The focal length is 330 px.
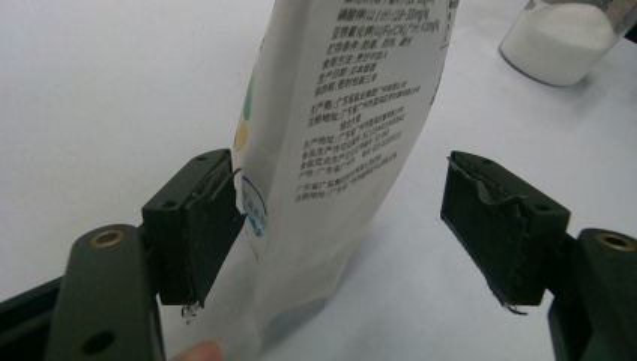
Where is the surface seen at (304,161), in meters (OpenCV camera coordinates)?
(-0.003, -0.004, 0.079)

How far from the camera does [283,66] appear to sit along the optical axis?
0.064 meters

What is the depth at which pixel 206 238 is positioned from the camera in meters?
0.081

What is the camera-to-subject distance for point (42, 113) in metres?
0.154

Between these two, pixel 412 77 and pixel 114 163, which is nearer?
pixel 412 77

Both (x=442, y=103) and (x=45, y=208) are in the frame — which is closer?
(x=45, y=208)

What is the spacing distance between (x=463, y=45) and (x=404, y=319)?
0.277 meters

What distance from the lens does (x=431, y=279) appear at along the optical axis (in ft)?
0.473

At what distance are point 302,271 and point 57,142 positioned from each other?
128 millimetres

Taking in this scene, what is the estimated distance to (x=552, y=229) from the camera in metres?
0.072

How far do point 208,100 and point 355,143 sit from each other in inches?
5.03

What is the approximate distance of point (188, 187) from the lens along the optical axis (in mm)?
79

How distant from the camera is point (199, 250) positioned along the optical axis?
7.7cm

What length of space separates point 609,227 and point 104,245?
0.822 feet

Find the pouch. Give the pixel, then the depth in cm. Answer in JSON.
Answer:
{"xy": [338, 128], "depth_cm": 7.9}

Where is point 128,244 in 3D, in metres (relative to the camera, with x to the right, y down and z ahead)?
(-0.040, 0.014, 0.069)

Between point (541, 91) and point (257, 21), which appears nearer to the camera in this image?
point (257, 21)

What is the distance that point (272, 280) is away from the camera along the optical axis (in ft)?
0.338
